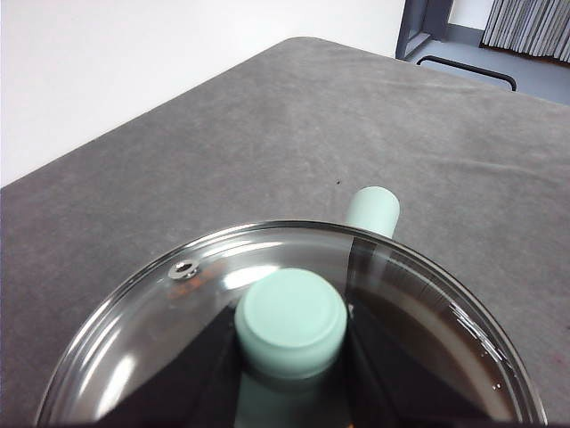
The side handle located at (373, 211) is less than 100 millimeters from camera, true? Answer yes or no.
No.
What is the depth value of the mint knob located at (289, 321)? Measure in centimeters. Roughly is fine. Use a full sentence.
The estimated depth of the mint knob located at (289, 321) from the camera is 10 centimeters.
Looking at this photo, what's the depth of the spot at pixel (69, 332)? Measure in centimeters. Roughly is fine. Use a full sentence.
The distance between the lens and the spot at pixel (69, 332) is 31 centimeters.
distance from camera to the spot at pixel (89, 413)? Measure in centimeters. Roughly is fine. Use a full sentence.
The camera sees the spot at pixel (89, 413) at a depth of 14 centimeters.
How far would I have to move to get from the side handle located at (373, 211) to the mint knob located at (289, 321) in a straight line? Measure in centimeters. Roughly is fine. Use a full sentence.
The mint knob located at (289, 321) lies at a distance from the side handle located at (373, 211) of about 15 centimeters.
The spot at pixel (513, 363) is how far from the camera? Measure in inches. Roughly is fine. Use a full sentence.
Seen from the camera, the spot at pixel (513, 363) lies at a depth of 5 inches.
